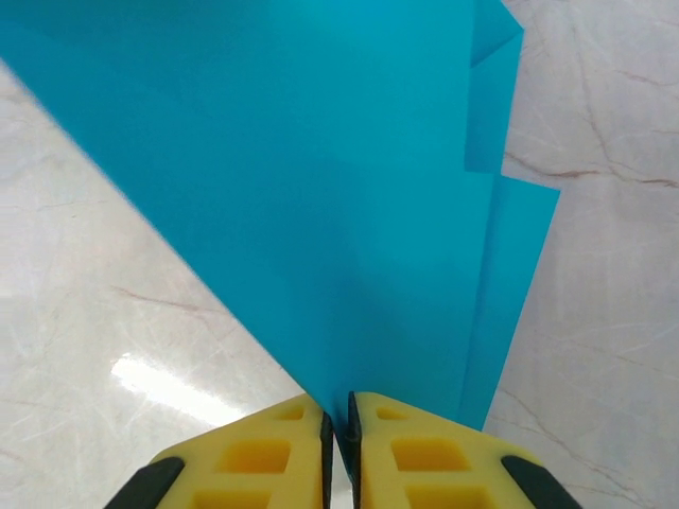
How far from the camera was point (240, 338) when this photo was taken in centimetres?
12.4

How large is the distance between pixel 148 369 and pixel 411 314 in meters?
0.08

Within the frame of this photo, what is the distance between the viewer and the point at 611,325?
0.11 meters

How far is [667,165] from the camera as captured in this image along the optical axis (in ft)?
0.36

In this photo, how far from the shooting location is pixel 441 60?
0.12m

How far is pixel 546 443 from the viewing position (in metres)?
0.11

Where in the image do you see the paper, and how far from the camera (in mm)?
(319, 179), 113 mm

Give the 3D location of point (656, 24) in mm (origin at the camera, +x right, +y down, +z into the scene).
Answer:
(87, -63, 112)

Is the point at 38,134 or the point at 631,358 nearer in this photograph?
the point at 631,358

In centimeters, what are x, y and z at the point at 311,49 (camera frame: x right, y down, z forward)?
(-0.7, -5.9, 11.8)

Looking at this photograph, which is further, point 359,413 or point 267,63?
point 267,63

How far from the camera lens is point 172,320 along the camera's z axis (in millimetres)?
127

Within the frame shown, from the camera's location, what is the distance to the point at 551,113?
115 mm

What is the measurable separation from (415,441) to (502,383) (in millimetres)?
55

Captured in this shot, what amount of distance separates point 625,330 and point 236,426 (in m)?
0.10

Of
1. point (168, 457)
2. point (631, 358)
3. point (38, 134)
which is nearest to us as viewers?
point (168, 457)

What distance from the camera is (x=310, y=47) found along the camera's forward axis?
11.8 cm

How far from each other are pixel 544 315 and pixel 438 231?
0.120ft
